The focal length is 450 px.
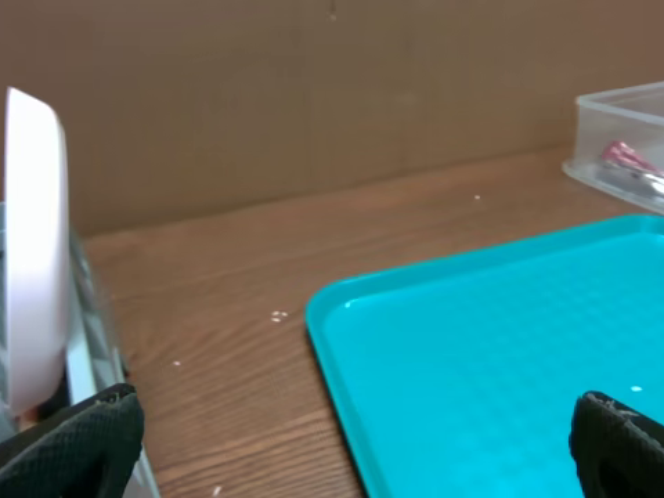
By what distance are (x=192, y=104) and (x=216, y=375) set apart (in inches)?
13.48

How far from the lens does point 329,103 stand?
586 mm

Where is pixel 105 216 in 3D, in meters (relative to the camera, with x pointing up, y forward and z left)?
(0.041, 0.580, 0.283)

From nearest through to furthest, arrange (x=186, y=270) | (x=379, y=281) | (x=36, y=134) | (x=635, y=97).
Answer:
(x=36, y=134) < (x=379, y=281) < (x=186, y=270) < (x=635, y=97)

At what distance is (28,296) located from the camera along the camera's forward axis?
203 millimetres

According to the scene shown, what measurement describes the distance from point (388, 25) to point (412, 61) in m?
0.057

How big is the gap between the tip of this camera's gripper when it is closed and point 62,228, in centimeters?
18.0

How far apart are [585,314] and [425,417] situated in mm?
175

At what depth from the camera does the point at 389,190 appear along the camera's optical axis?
62.9cm

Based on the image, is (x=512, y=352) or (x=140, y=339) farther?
(x=140, y=339)

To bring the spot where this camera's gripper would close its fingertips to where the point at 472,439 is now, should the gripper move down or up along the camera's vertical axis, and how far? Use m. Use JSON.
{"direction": "down", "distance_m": 0.084}

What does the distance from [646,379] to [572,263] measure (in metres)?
0.152

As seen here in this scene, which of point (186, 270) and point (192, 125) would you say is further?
point (192, 125)

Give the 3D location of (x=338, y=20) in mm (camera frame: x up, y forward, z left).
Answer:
(277, 542, -8)

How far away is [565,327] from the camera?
35.2 centimetres

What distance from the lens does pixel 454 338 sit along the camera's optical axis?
13.89 inches

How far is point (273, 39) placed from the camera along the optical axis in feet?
1.748

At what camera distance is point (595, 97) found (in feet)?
1.897

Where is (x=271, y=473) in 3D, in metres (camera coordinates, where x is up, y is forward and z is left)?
(-0.135, 0.271, 0.036)

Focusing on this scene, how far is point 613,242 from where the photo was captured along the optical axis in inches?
17.80

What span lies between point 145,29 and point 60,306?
392mm

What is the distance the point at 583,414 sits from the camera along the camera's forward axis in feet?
0.292

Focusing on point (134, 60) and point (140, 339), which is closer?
point (140, 339)

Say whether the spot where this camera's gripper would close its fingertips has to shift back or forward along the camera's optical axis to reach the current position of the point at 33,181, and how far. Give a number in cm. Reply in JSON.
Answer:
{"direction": "forward", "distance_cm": 11.2}

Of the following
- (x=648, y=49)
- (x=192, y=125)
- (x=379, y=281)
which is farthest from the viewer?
(x=648, y=49)

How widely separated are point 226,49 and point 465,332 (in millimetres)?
412

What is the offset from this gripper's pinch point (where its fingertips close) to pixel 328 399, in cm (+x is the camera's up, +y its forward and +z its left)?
(-7.2, 22.2, 0.7)
